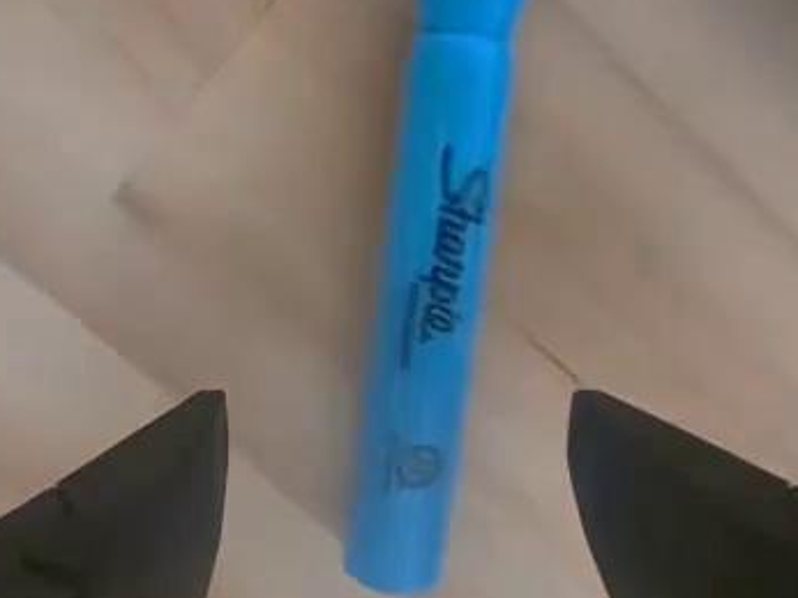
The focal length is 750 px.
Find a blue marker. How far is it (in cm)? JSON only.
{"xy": [432, 271], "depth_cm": 12.0}
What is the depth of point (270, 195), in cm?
13.5
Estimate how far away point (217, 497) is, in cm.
9.6
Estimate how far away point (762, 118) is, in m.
0.128
